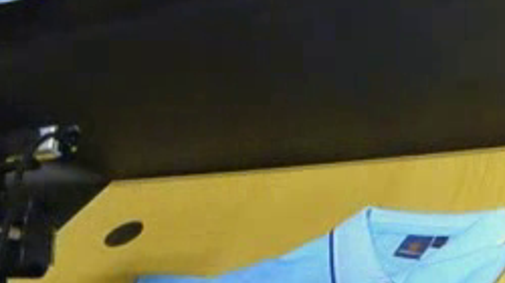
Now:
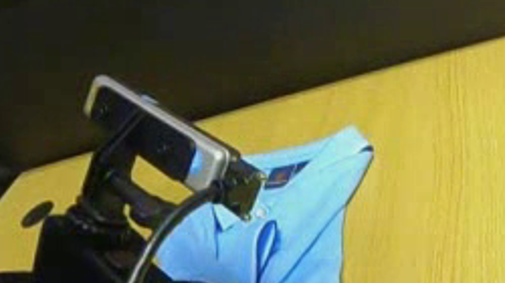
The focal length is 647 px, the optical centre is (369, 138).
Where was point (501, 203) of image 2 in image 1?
out of view
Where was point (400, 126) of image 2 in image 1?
out of view
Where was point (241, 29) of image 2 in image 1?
[388, 77]
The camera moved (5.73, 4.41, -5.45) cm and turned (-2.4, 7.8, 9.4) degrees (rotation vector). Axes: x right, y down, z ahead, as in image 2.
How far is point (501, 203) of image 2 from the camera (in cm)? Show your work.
In image 1: out of view, so can't triangulate
Estimated depth ≈ 45.5 cm
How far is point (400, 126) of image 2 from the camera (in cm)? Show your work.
In image 1: out of view, so can't triangulate
Estimated depth ≈ 59.9 cm
